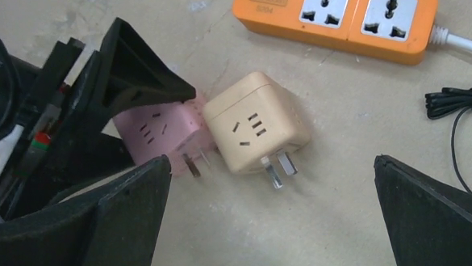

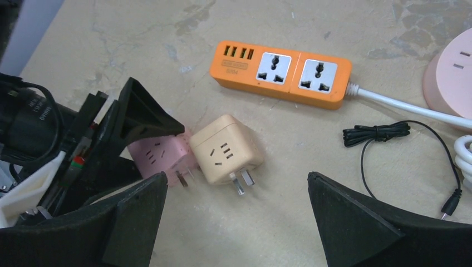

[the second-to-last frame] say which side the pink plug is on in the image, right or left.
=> left
